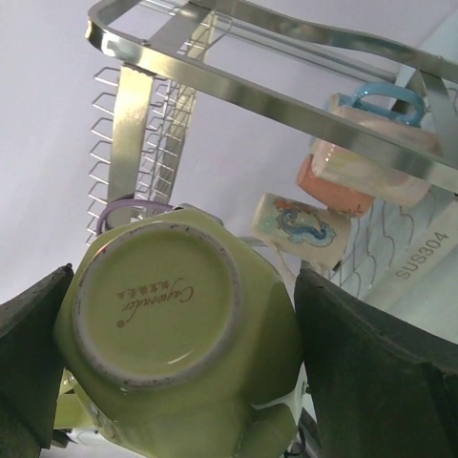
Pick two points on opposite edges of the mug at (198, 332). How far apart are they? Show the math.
Real size: about 6.9 cm
Edges: (53, 332), (299, 332)
Size in pixels = 299 - 53 = 246 px
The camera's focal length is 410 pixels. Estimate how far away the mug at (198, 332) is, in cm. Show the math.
Distance from the camera = focal length * real size / size in pixels = 410 * 6.9 / 246 = 11.5 cm
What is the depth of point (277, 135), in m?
0.909
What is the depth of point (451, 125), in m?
0.418
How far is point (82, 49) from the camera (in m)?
0.929
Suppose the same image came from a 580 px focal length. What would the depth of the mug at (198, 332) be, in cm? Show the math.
Distance from the camera = focal length * real size / size in pixels = 580 * 6.9 / 246 = 16.3 cm
